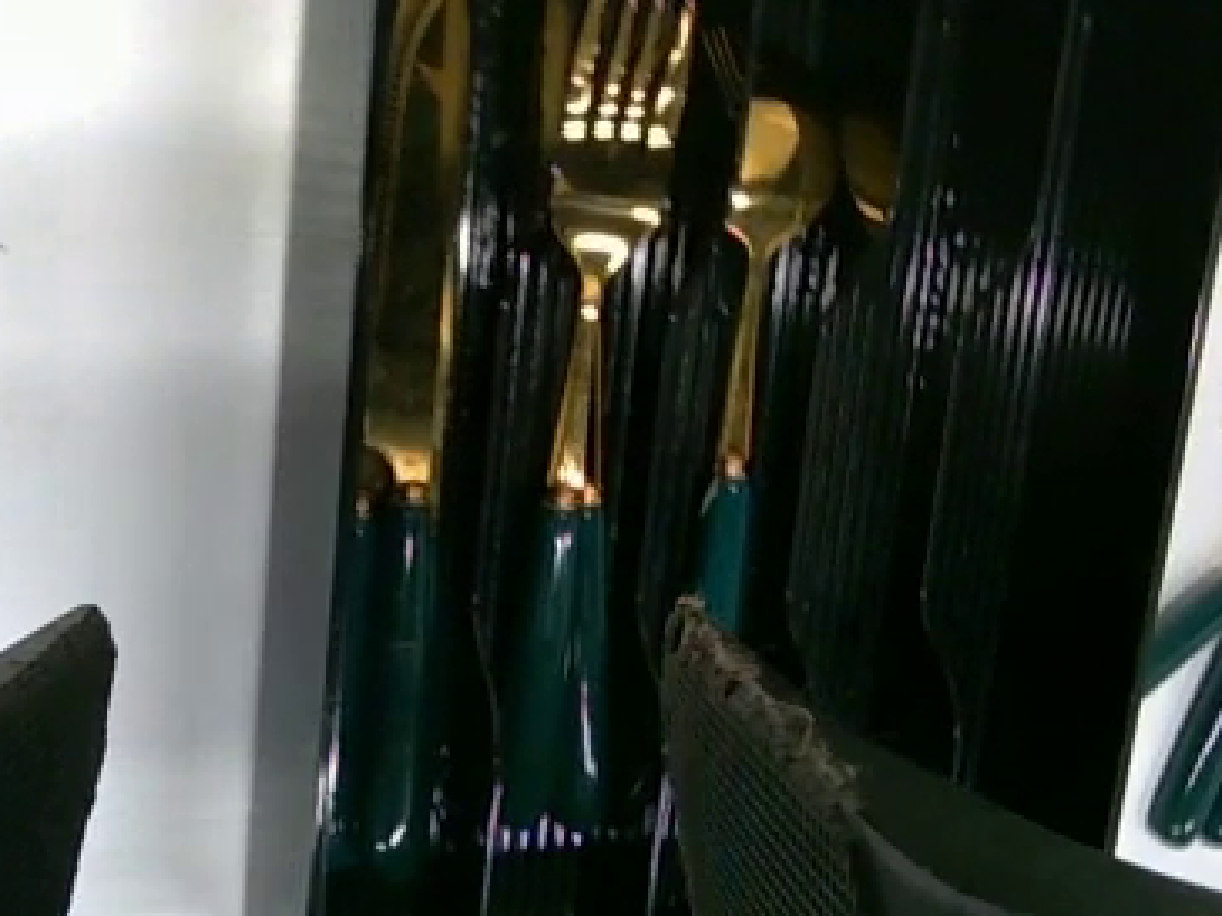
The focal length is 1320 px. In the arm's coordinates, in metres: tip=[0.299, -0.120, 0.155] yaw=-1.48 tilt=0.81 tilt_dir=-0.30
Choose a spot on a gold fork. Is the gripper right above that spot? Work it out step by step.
Gold fork: at (622, 92)
Where the gripper would land: (156, 466)
Offset right in the image ≈ 0.086 m
Offset up in the image ≈ 0.077 m
Image right, in the arm's axes = (cos(yaw), sin(yaw)) = (cos(-1.48), sin(-1.48)) = (0.091, -0.996)
Image up, in the arm's axes = (-sin(yaw), cos(yaw)) = (0.996, 0.091)
Move = offset right * image right + offset up * image up = 0.086 * (0.091, -0.996) + 0.077 * (0.996, 0.091) = (0.085, -0.079) m
Goal = tip + move = (0.299, -0.120) + (0.085, -0.079) = (0.384, -0.199) m
Length of the move = sqrt(0.085^2 + (-0.079)^2) = 0.116 m
Lined up (within 0.02 m)? 0.116 >= 0.02, so no
